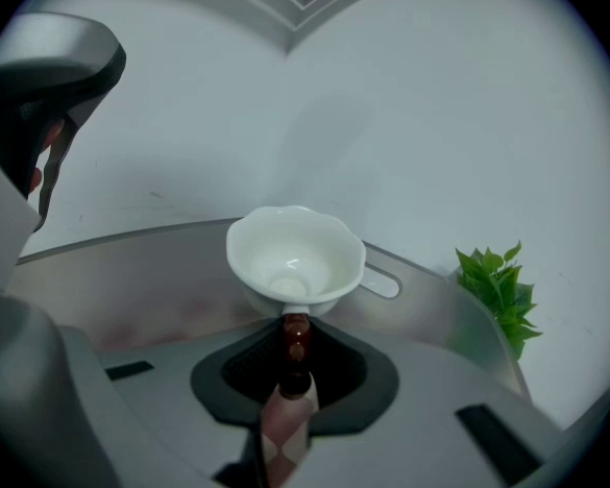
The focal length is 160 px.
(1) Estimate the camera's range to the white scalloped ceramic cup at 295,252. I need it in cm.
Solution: 14.5 cm.
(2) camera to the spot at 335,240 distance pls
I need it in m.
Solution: 0.141 m.
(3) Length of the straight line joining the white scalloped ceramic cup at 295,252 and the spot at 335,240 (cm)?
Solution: 3.8 cm.
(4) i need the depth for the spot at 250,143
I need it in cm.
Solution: 52.0 cm.
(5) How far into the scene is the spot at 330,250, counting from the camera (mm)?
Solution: 142 mm.
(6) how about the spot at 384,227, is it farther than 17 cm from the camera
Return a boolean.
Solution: True
